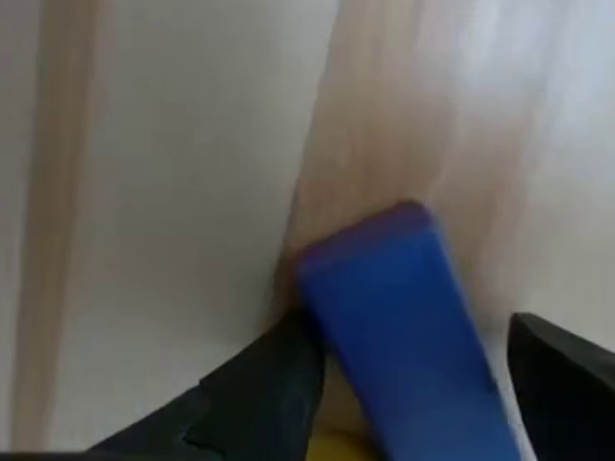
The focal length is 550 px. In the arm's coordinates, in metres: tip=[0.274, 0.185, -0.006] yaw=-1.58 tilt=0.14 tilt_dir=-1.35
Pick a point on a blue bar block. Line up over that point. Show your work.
Blue bar block: at (381, 290)
Going straight down, the gripper lands at: (422, 338)
Offset right in the image ≈ -0.011 m
Offset up in the image ≈ 0.019 m
Image right, in the arm's axes = (cos(yaw), sin(yaw)) = (cos(-1.58), sin(-1.58)) = (-0.009, -1.000)
Image up, in the arm's axes = (-sin(yaw), cos(yaw)) = (1.000, -0.009)
Move = offset right * image right + offset up * image up = -0.011 * (-0.009, -1.000) + 0.019 * (1.000, -0.009) = (0.019, 0.011) m
Target = tip + move = (0.274, 0.185) + (0.019, 0.011) = (0.293, 0.196) m
Length of the move = sqrt(0.019^2 + 0.011^2) = 0.022 m
Already lined up (within 0.02 m)? 0.022 >= 0.02, so no
